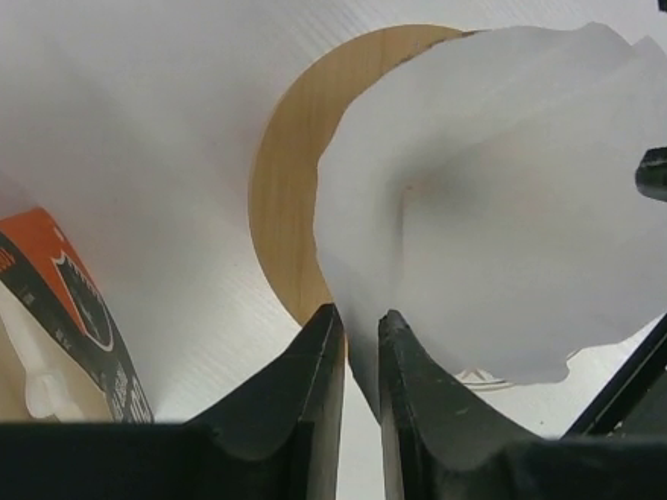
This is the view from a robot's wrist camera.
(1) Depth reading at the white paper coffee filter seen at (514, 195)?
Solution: Estimated at 165 millimetres.
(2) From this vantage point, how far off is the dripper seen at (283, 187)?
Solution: Somewhere near 191 millimetres.
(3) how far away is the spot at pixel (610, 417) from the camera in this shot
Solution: Roughly 407 millimetres.
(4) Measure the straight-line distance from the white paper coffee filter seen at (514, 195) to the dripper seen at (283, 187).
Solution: They're about 72 millimetres apart.
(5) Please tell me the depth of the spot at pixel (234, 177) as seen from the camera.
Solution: I'd estimate 325 millimetres.
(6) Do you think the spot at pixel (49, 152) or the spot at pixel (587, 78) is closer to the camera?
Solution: The spot at pixel (587, 78) is in front.
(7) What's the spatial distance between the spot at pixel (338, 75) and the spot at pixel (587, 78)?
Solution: roughly 78 millimetres
